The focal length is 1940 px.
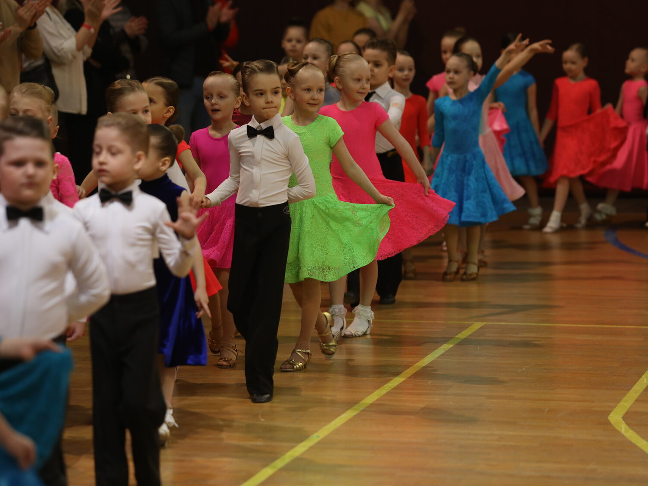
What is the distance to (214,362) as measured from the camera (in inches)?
386

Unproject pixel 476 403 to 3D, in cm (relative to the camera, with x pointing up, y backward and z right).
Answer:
(-67, -812, 64)

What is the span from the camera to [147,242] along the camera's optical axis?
19.3ft

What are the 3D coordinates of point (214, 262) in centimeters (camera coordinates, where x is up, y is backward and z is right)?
(-10, -981, -55)

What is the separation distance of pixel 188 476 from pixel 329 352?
11.3ft

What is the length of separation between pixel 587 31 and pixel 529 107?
441 centimetres

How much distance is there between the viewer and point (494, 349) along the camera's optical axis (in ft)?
33.0

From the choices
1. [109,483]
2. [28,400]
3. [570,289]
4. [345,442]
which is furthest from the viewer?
[570,289]

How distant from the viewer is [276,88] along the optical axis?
8.41 metres

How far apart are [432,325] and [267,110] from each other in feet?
10.8

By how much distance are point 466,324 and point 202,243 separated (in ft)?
6.71

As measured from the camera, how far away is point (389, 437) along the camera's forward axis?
7247 mm

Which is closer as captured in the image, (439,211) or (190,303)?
(190,303)

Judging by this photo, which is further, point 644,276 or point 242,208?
point 644,276

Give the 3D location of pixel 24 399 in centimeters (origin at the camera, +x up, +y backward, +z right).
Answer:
(-37, -461, -71)

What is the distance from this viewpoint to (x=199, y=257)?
6.33 meters

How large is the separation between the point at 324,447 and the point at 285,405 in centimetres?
108

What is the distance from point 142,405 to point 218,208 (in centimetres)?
436

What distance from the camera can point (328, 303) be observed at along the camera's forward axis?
12.7 metres

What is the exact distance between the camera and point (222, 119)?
9.66 meters

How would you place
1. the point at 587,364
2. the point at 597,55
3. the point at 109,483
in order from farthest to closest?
the point at 597,55 > the point at 587,364 > the point at 109,483

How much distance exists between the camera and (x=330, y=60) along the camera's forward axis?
10.9m

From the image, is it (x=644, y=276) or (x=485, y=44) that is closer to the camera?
(x=644, y=276)
